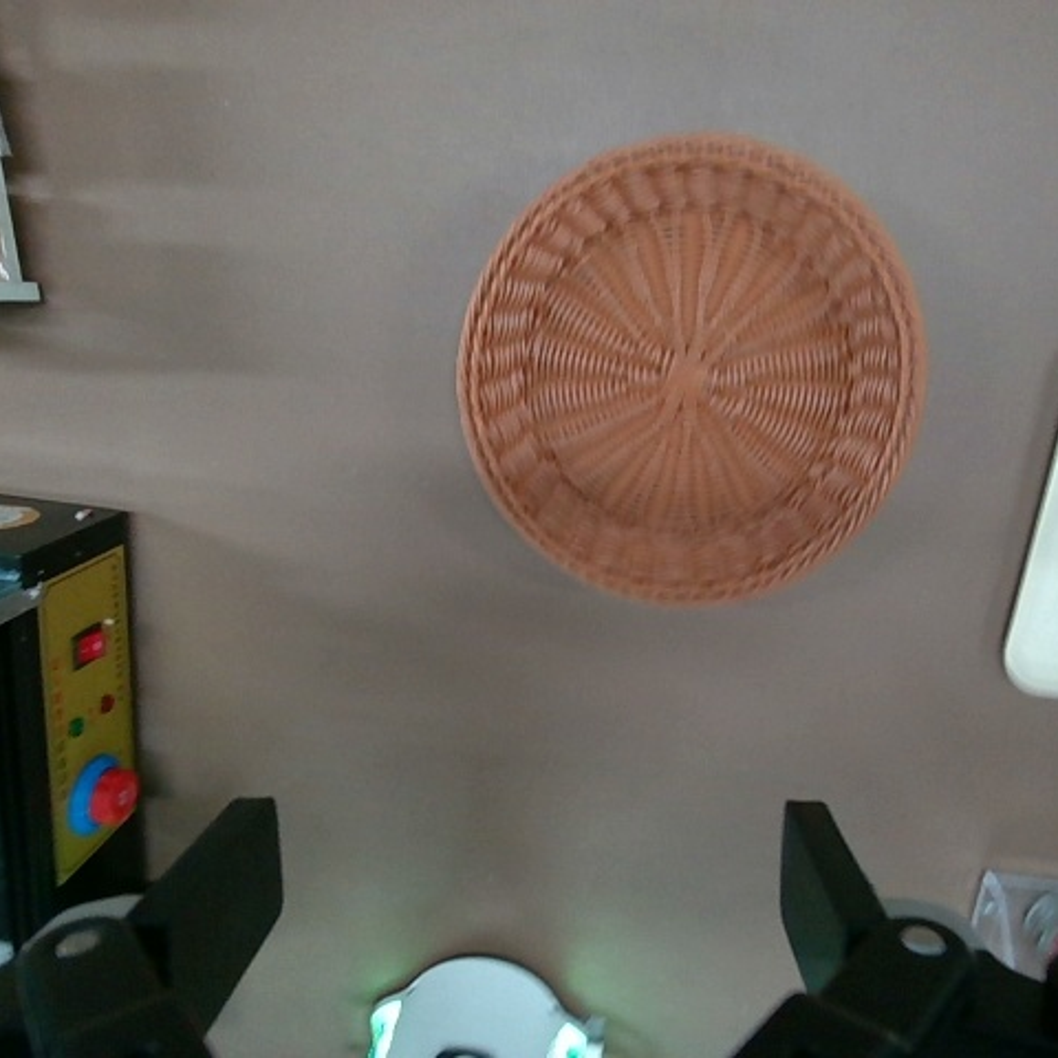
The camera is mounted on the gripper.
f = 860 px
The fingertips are 46.2 centimeters off the work surface.
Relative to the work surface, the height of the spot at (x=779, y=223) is 2.7 centimeters.
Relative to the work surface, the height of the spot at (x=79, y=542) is 5.6 centimeters.
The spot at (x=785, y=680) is 0.0 centimeters above the work surface.
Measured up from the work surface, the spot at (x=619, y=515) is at 1.7 centimeters.
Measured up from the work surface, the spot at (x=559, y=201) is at 5.6 centimeters.
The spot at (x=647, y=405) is 1.8 centimeters above the work surface.
